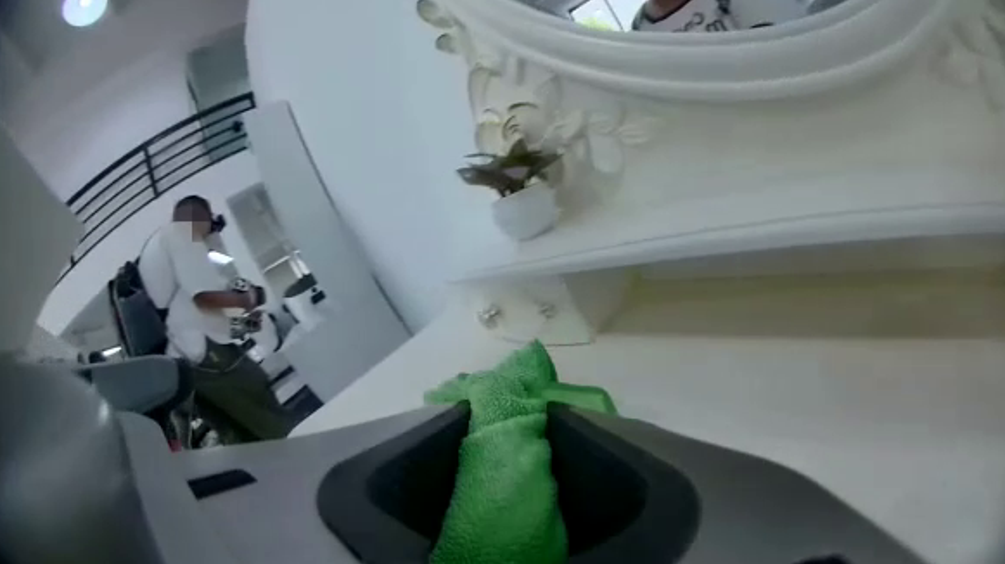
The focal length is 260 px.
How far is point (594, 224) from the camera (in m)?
0.219
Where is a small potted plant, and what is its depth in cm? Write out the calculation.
Pixel: (526, 211)
Edge pixels: (501, 155), (553, 223)
Size in the image = √((553 - 501)² + (223 - 155)²) = 86 px
Real size ≈ 7.9 cm
Distance = focal length × real size / size in the image = 260 × 7.9 / 86 = 23.9 cm
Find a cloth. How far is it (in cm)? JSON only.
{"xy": [511, 464], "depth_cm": 8.7}
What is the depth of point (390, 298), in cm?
127.6
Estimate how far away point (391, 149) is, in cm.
53.4
